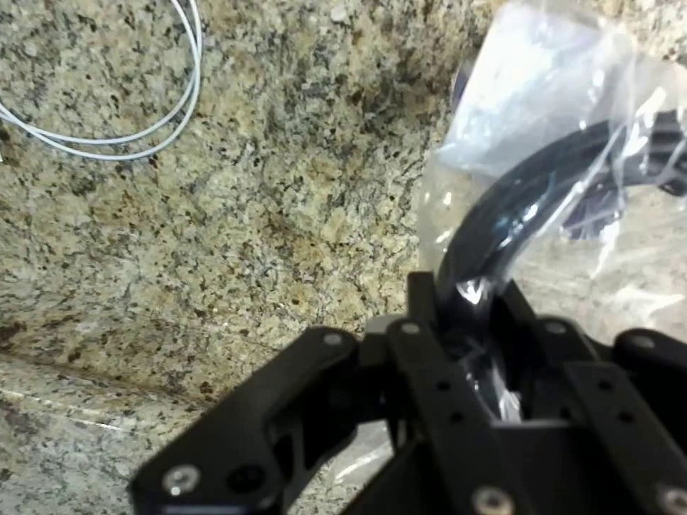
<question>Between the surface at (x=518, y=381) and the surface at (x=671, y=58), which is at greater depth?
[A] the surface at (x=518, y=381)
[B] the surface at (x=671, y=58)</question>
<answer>B</answer>
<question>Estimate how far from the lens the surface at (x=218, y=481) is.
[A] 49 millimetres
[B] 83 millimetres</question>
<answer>B</answer>
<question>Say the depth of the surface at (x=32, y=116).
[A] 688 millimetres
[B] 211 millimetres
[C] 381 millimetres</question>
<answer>C</answer>
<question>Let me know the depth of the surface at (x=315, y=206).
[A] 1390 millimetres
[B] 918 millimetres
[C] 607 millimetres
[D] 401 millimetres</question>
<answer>D</answer>
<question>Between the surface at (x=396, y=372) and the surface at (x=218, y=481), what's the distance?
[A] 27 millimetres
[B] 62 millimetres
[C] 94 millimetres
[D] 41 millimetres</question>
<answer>D</answer>
